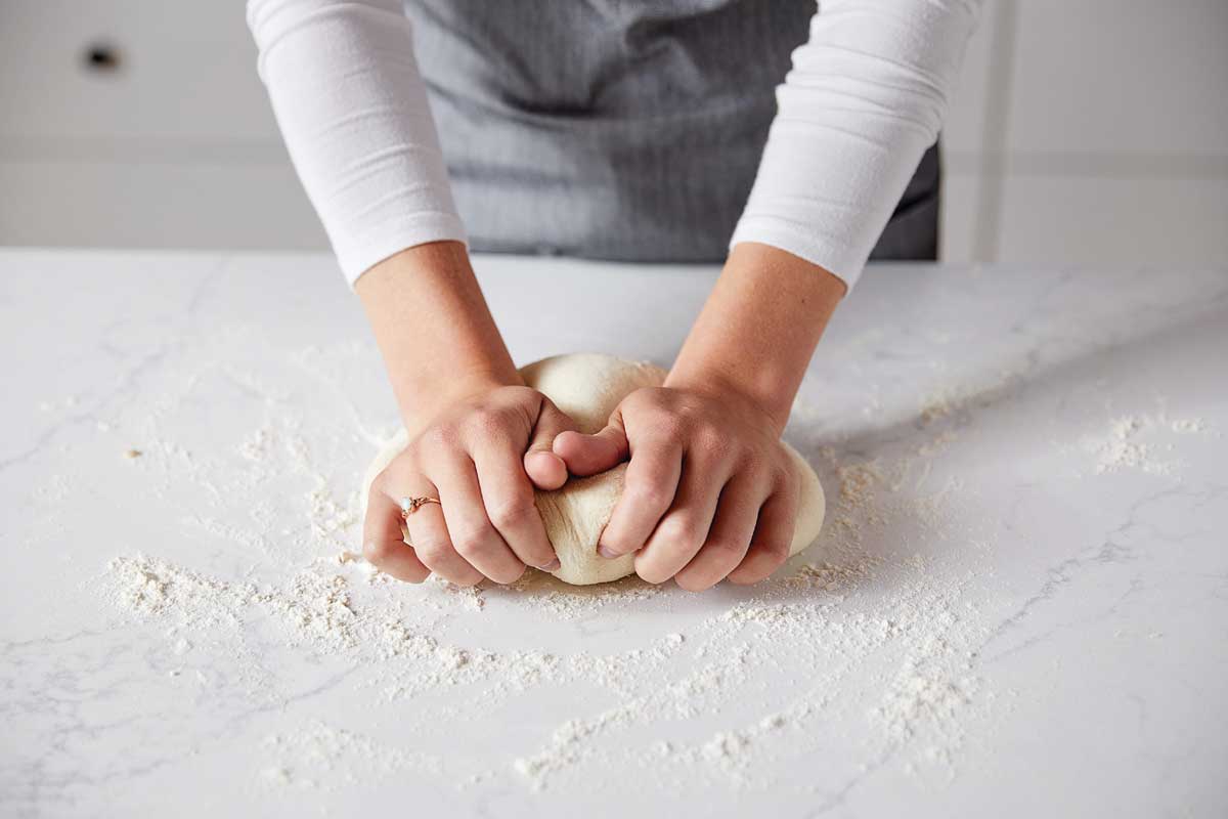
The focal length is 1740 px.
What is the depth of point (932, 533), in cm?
79.1
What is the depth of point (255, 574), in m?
0.76
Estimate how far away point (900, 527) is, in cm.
79.7
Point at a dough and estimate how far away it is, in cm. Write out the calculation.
Position in the image: (602, 488)
Endpoints: (403, 430), (819, 518)
Apparent size = √((819 - 403)² + (518 - 430)²) = 425 px
Physical size ≈ 19.0 cm
Distance = focal length · physical size / apparent size = 1740 · 19.0 / 425 = 77.8 cm
